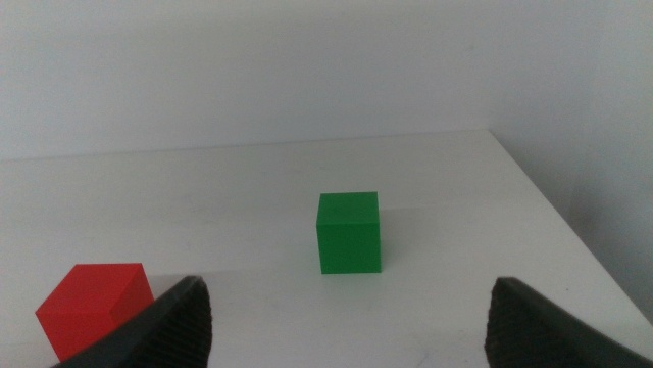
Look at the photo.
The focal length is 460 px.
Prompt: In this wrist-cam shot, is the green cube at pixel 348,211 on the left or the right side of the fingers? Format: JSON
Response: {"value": "right"}

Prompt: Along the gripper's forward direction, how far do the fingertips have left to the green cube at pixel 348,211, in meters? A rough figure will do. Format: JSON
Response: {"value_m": 0.25}

